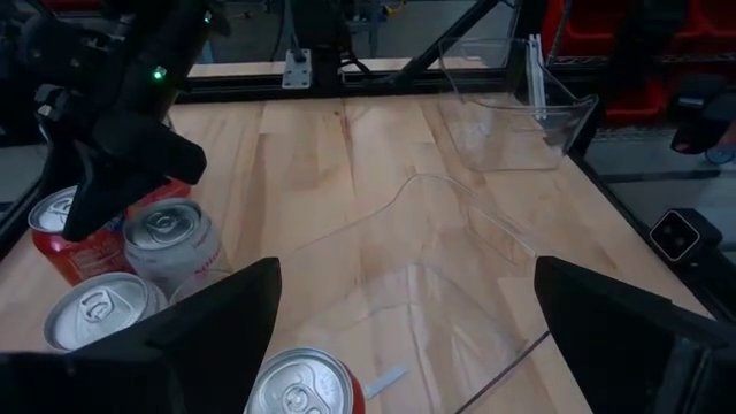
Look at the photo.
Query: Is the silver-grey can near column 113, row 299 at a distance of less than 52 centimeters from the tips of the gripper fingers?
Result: yes
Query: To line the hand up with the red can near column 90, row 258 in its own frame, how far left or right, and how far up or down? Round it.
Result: The gripper should go 0.23 meters to the left and 0.08 meters down.
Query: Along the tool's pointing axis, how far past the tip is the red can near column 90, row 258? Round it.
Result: Approximately 0.16 meters.
